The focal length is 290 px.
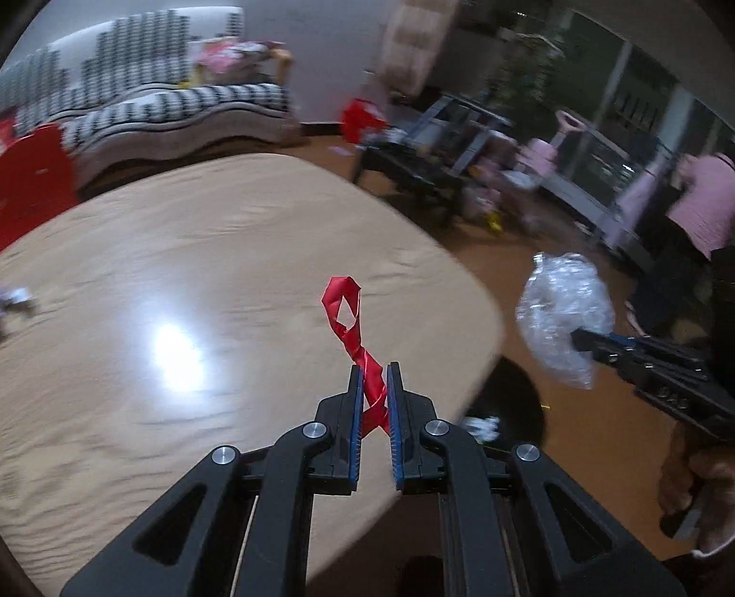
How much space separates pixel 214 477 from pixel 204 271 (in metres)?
0.244

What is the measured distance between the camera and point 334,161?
63.87 inches

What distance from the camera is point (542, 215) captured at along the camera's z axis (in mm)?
2126

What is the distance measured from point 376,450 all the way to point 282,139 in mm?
1141

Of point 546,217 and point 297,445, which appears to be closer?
point 297,445

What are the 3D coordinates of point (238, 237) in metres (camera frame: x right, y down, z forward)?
(-0.144, -0.068, 0.299)

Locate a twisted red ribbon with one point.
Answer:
(344,311)

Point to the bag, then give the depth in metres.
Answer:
(563,316), 0.168 metres

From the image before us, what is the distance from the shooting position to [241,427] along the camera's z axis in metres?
0.171

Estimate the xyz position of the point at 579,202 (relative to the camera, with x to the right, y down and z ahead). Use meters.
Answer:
(2.240, -1.028, 2.392)

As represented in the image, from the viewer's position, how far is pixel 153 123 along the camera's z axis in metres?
0.590

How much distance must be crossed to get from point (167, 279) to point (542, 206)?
9.558 feet

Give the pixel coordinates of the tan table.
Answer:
(179, 258)

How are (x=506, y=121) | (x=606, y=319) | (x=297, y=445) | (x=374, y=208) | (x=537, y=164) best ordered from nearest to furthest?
(x=297, y=445), (x=606, y=319), (x=374, y=208), (x=506, y=121), (x=537, y=164)

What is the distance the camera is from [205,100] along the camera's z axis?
0.691 m

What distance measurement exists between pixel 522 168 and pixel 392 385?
1941mm

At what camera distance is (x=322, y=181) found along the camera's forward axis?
438mm

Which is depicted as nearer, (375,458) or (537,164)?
(375,458)

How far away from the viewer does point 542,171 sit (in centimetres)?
143.5

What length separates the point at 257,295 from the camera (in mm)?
252
